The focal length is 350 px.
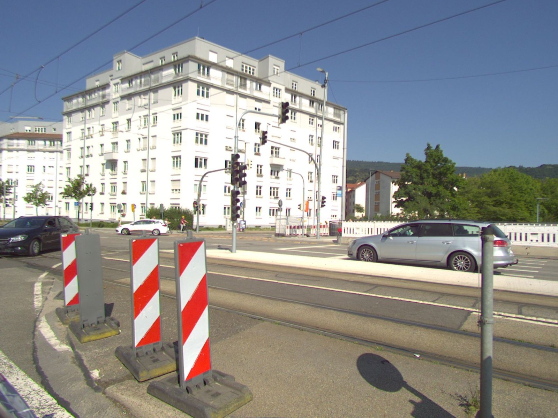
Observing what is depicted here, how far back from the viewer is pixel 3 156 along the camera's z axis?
71063mm

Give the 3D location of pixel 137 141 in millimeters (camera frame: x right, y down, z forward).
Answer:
(-18819, -8716, 45754)

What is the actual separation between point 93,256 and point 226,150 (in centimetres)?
3285

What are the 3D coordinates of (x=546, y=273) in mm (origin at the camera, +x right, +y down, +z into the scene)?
(7826, 1838, 10365)

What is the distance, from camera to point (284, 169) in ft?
166

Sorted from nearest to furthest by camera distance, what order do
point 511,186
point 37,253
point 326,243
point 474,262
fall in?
1. point 474,262
2. point 37,253
3. point 326,243
4. point 511,186

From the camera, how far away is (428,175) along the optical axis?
3987cm

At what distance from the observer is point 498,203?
5049cm

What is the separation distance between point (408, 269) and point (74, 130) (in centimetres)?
5995

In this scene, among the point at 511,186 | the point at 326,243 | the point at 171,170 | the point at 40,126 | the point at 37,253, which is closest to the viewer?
the point at 37,253

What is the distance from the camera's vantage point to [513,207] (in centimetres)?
4802

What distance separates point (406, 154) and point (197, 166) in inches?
999

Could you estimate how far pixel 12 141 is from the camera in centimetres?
7126

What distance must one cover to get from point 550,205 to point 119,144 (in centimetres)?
6825

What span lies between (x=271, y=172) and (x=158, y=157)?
16.4 meters

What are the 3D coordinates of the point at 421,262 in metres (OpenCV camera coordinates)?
(4.08, 1.49, 10.09)

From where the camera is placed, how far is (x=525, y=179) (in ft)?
190

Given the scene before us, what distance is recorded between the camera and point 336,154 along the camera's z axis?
5848cm

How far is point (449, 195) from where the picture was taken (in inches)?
1538

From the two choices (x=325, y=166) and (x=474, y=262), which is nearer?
(x=474, y=262)

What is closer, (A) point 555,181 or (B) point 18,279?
(B) point 18,279

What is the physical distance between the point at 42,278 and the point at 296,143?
46.2 meters

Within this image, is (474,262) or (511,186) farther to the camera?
(511,186)
